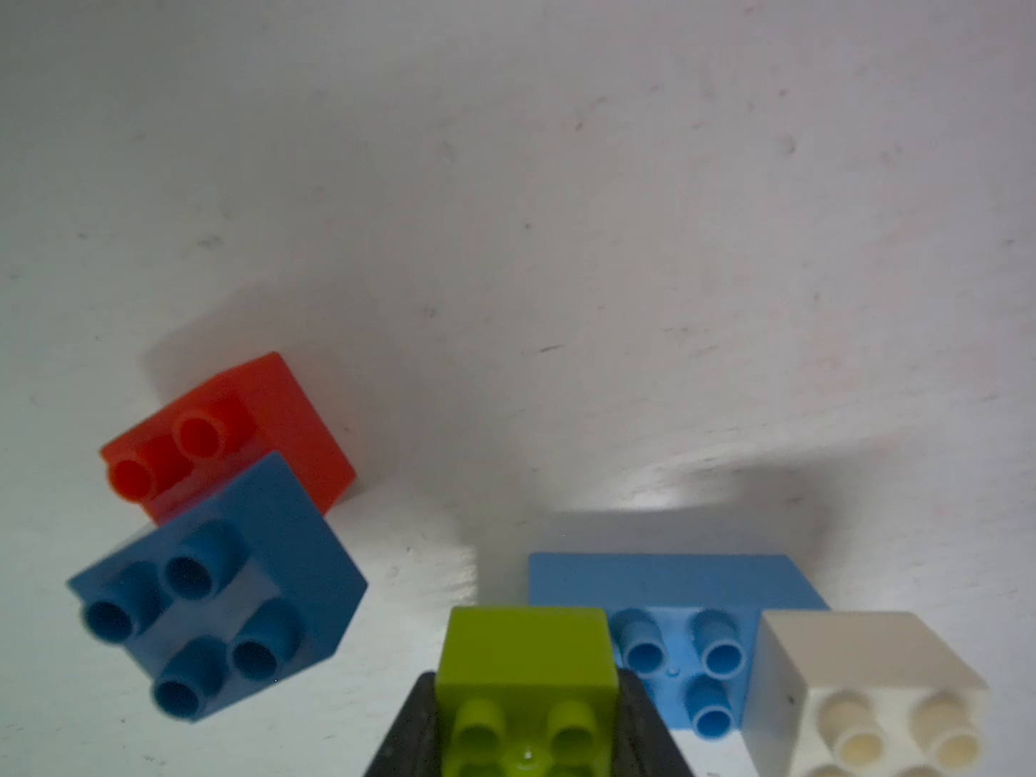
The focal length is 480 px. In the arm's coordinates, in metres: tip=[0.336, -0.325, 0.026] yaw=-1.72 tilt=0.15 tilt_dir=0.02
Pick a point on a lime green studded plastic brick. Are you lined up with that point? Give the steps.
Lime green studded plastic brick: pixel (528, 654)
Going straight down, the gripper lands at: (532, 697)
Error right in the image ≈ -0.001 m
Error up in the image ≈ 0.014 m
Image right, in the arm's axes = (cos(yaw), sin(yaw)) = (cos(-1.72), sin(-1.72)) = (-0.149, -0.989)
Image up, in the arm's axes = (-sin(yaw), cos(yaw)) = (0.989, -0.149)
Move = error right × image right + error up × image up = -0.001 × (-0.149, -0.989) + 0.014 × (0.989, -0.149) = (0.014, -0.001) m
Goal = tip + move = (0.336, -0.325) + (0.014, -0.001) = (0.350, -0.326) m
Distance to move = √(0.014² + (-0.001)²) = 0.014 m
Lined up (within 0.02 m)? 0.014 < 0.02, so yes
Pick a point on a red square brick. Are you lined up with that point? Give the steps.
Red square brick: pixel (277, 418)
Going straight down, the gripper lands at: (532, 697)
Error right in the image ≈ -0.047 m
Error up in the image ≈ 0.052 m
Image right, in the arm's axes = (cos(yaw), sin(yaw)) = (cos(-1.72), sin(-1.72)) = (-0.149, -0.989)
Image up, in the arm's axes = (-sin(yaw), cos(yaw)) = (0.989, -0.149)
Move = error right × image right + error up × image up = -0.047 × (-0.149, -0.989) + 0.052 × (0.989, -0.149) = (0.058, 0.039) m
Goal = tip + move = (0.336, -0.325) + (0.058, 0.039) = (0.394, -0.286) m
Distance to move = √(0.058² + 0.039²) = 0.070 m
Lined up (within 0.02 m)? 0.070 ≥ 0.02, so no
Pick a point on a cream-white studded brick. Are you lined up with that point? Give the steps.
Cream-white studded brick: pixel (870, 714)
Going straight down, the gripper lands at: (532, 697)
Error right in the image ≈ 0.055 m
Error up in the image ≈ 0.011 m (measured in the arm's xy plane; from this camera angle, the point appears below the landing spot)
Image right, in the arm's axes = (cos(yaw), sin(yaw)) = (cos(-1.72), sin(-1.72)) = (-0.149, -0.989)
Image up, in the arm's axes = (-sin(yaw), cos(yaw)) = (0.989, -0.149)
Move = error right × image right + error up × image up = 0.055 × (-0.149, -0.989) + 0.011 × (0.989, -0.149) = (0.003, -0.056) m
Goal = tip + move = (0.336, -0.325) + (0.003, -0.056) = (0.339, -0.381) m
Distance to move = √(0.003² + (-0.056)²) = 0.056 m
Lined up (within 0.02 m)? 0.056 ≥ 0.02, so no
